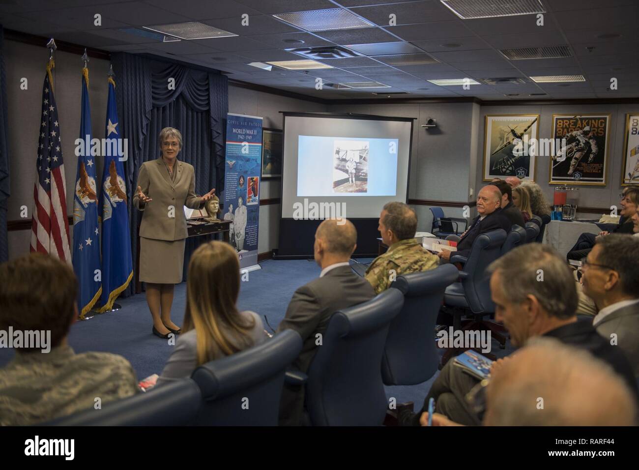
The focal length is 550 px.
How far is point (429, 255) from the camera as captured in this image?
130 inches

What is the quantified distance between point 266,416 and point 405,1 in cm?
291

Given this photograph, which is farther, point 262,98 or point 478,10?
point 262,98

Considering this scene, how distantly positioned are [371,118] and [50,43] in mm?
5232

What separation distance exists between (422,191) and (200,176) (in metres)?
4.41

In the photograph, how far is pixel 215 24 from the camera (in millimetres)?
4477

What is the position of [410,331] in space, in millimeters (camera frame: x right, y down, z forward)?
(495, 527, 2998)

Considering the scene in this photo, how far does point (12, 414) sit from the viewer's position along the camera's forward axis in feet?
4.34

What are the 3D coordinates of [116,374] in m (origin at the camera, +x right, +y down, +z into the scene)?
(-0.54, 0.37, 1.47)

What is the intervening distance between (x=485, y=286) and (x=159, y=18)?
11.1 feet

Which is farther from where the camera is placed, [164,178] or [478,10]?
[164,178]

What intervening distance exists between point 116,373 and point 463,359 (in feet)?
4.21

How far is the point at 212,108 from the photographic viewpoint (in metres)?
7.04

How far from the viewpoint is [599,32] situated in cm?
436

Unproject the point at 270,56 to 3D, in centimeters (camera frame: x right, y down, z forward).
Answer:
(-52, -190, 587)

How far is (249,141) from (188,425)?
6368 mm

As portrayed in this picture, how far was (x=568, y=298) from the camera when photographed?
5.49 ft

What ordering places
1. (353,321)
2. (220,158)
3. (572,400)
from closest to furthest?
(572,400)
(353,321)
(220,158)

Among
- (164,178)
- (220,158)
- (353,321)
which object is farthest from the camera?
(220,158)

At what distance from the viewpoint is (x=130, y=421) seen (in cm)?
120

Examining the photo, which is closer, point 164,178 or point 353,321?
point 353,321

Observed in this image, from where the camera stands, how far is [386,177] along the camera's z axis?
9.22 m

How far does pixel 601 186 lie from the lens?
920 centimetres
